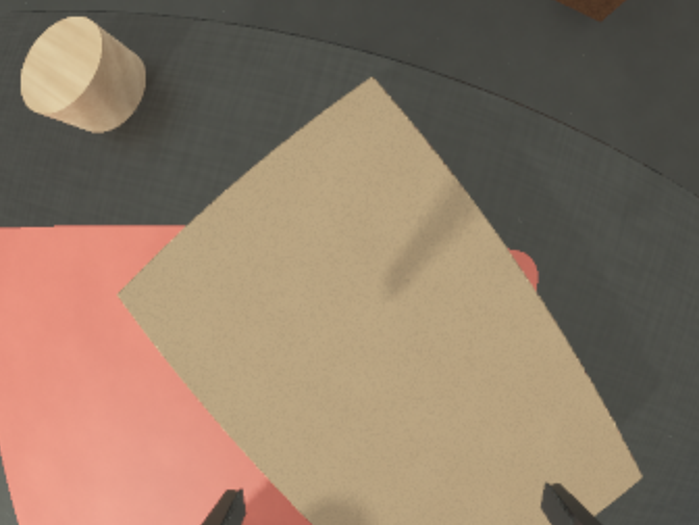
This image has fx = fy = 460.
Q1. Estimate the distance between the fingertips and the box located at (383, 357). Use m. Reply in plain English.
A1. The separation between the fingertips and the box located at (383, 357) measures 0.072m.

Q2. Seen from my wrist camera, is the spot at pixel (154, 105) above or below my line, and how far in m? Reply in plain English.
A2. To line the gripper up with the spot at pixel (154, 105) in its own frame, it must move 0.150m up.

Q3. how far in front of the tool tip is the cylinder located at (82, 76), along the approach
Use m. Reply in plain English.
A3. The forward offset of the cylinder located at (82, 76) from the gripper's fingertips along the gripper's pointing direction is 0.069m.

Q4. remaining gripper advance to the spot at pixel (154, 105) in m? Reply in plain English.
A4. Counting only the direction the gripper points, the spot at pixel (154, 105) is ahead of the jaw tips by 0.118m.

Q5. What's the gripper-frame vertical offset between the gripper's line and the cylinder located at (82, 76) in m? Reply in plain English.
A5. Looking through the wrist camera, the vertical separation between the gripper's forward line and the cylinder located at (82, 76) is 0.155m up.

